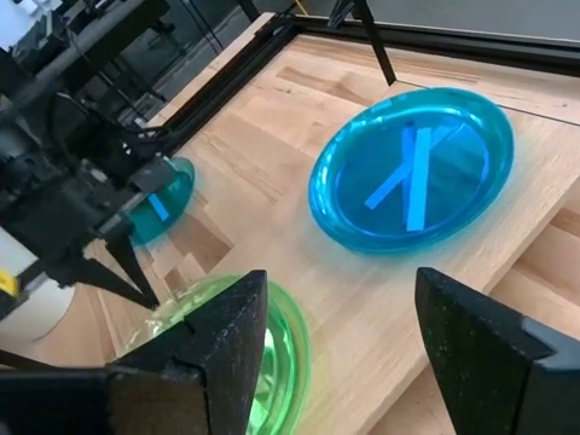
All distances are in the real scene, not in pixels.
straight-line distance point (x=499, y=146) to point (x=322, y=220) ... 0.14 m
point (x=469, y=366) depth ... 0.08 m
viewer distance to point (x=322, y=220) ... 0.31 m
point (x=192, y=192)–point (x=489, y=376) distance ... 0.51 m
